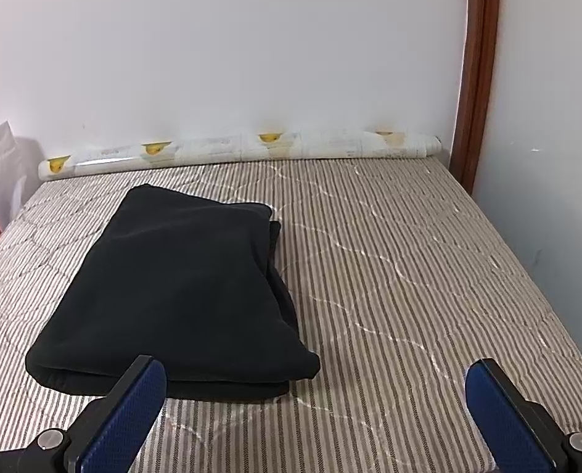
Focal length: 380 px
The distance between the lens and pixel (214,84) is 73.6 centimeters.
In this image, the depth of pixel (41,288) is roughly 46.7 centimeters.
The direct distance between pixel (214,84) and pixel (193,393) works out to 61.8 centimeters.
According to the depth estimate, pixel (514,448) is 7.2 centimeters from the camera.
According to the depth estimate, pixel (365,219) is 59.0 centimeters from the camera.
